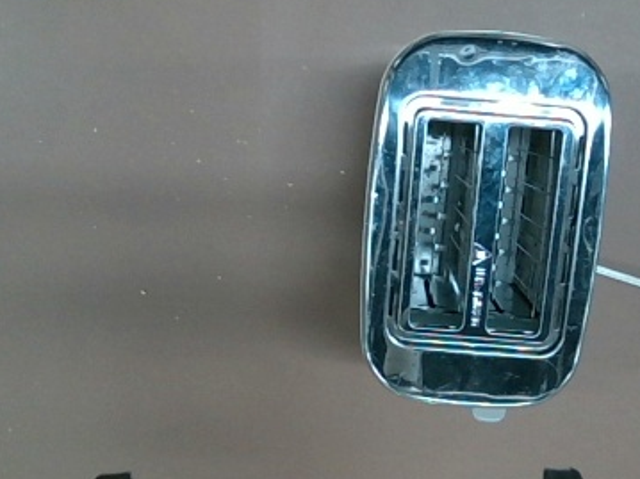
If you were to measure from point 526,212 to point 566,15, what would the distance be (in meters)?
0.218

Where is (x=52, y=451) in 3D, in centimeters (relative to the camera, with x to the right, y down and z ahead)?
(-25.8, 20.6, 69.5)

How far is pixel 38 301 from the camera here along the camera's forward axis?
67.0 cm

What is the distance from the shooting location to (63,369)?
68.0 cm

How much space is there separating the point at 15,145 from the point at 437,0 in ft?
1.313

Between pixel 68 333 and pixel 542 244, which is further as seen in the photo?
pixel 68 333

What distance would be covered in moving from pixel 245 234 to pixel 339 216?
0.088m

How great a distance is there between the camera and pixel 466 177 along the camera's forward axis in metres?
0.458

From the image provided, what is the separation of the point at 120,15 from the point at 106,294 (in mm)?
254

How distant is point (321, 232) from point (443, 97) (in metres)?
0.235

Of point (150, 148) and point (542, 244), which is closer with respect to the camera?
point (542, 244)

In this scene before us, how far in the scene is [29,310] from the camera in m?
0.673

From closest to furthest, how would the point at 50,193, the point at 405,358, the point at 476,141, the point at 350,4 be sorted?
the point at 476,141 < the point at 405,358 < the point at 350,4 < the point at 50,193

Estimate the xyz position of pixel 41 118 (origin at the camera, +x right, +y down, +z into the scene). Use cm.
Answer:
(-24.8, -10.9, 64.3)

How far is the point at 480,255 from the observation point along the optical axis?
1.469 feet

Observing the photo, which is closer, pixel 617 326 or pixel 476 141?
pixel 476 141

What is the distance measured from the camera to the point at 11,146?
2.129 feet

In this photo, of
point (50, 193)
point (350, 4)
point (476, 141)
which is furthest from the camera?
point (50, 193)

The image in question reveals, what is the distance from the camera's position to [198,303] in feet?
2.156

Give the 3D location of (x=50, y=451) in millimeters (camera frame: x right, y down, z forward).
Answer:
(-259, 206, 695)

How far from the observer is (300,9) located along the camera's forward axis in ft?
1.987

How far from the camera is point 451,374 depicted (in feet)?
1.522

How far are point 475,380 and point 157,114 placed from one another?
36.7 cm
